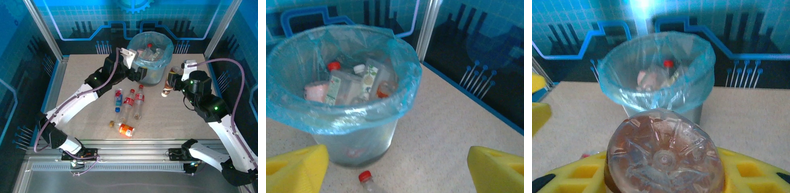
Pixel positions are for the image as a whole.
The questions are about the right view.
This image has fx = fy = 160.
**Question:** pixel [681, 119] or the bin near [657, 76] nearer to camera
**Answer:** Looks like pixel [681, 119].

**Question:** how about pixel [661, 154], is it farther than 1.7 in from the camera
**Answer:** yep

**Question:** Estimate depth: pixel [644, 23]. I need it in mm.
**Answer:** The camera is 553 mm from pixel [644, 23].

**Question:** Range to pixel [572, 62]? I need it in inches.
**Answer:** Somewhere near 29.3 in.

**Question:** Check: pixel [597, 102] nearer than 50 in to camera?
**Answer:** yep

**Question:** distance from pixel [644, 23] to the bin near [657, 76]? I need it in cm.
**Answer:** About 25.7 cm, straight-line.

